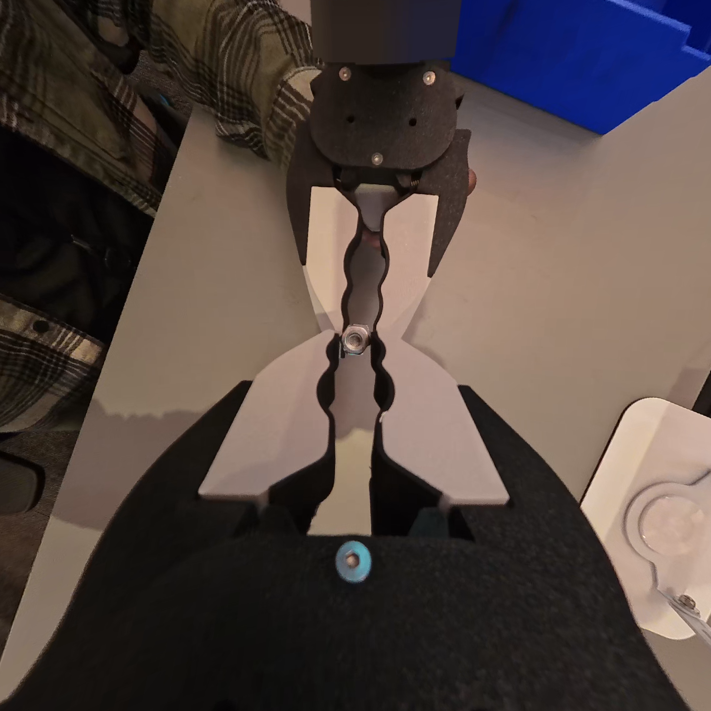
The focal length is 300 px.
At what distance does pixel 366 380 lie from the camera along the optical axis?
308mm

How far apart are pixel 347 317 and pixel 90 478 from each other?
0.35 meters

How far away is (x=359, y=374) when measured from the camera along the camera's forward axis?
1.011ft

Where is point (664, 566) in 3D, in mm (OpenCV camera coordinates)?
(315, 215, 303)

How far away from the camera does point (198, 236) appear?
0.30 m

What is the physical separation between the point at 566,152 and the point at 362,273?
0.750 feet

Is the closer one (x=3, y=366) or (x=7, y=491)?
(x=3, y=366)

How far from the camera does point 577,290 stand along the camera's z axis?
298 mm

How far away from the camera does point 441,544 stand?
0.169 ft

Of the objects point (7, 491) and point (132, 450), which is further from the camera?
point (7, 491)

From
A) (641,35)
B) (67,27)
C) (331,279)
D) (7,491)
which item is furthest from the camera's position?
(7,491)

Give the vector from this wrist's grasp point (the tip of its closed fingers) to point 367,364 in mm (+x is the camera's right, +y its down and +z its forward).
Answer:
(12, 18, 163)

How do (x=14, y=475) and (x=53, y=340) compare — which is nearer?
(x=53, y=340)

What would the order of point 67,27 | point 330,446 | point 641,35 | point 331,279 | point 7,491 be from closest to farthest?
point 330,446
point 331,279
point 641,35
point 67,27
point 7,491

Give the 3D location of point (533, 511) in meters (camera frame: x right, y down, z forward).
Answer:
(0.036, 0.032, 0.061)

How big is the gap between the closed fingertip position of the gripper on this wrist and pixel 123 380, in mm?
299

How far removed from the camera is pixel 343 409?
31.0 cm

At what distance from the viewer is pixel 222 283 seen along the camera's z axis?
306 mm

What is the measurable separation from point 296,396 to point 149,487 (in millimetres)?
40

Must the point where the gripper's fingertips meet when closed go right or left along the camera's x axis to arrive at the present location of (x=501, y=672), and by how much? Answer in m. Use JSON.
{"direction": "right", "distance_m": 0.019}

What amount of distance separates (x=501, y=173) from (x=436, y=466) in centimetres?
32.8

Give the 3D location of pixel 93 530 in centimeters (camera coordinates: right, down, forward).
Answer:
(-28.5, 19.0, 32.4)

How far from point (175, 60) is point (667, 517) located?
0.62 meters

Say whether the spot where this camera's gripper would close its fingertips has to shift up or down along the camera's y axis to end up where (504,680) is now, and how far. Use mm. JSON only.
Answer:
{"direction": "down", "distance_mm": 51}

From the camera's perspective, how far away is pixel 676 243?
0.29m

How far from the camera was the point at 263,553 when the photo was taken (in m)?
0.05

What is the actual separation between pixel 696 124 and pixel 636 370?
9.47 inches
